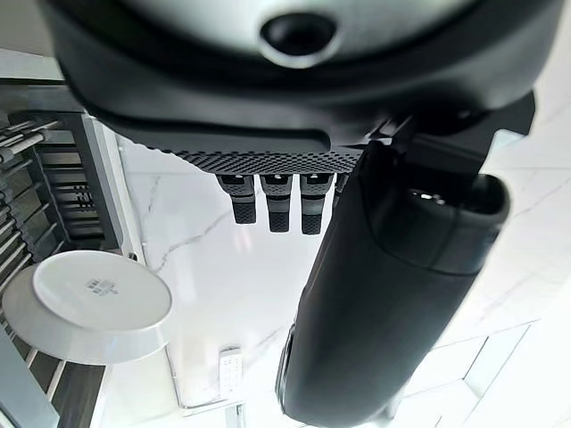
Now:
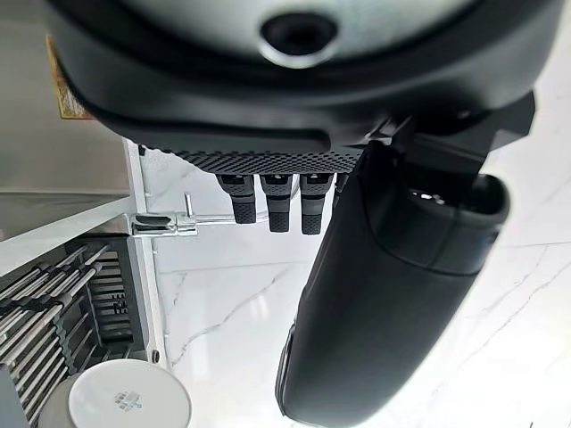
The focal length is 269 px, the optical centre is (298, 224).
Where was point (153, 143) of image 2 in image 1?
on the gripper
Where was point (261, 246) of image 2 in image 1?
hidden
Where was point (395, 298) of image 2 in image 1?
on the gripper
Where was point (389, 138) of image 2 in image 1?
on the gripper
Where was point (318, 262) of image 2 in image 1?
on the gripper
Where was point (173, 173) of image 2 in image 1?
hidden
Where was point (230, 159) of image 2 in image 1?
on the gripper
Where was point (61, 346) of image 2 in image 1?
[16, 230]
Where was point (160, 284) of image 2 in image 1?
[132, 189]
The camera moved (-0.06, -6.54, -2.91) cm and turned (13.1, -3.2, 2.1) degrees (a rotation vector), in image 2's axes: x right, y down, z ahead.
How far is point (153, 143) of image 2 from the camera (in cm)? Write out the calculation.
In image 1: it moves with the camera, so can't triangulate
Depth by eye ≈ 6.5 cm
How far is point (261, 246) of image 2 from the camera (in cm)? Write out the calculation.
In image 1: hidden, so can't triangulate
Depth by eye ≈ 62.7 cm
